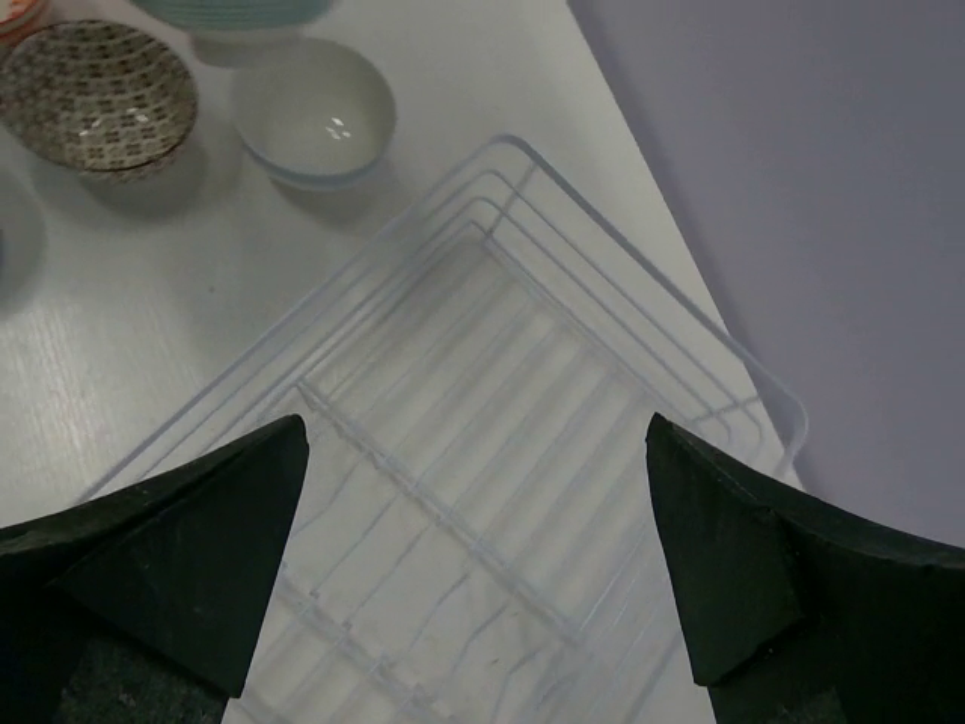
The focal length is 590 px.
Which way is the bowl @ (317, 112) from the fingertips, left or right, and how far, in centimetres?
I'd say 14.0 cm to the left.

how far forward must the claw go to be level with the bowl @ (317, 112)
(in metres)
0.373 m in the pointing direction.

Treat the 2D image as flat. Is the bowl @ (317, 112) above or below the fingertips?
In the 2D image, the bowl @ (317, 112) is above the fingertips.

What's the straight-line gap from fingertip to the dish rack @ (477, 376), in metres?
Roughly 0.333 m.

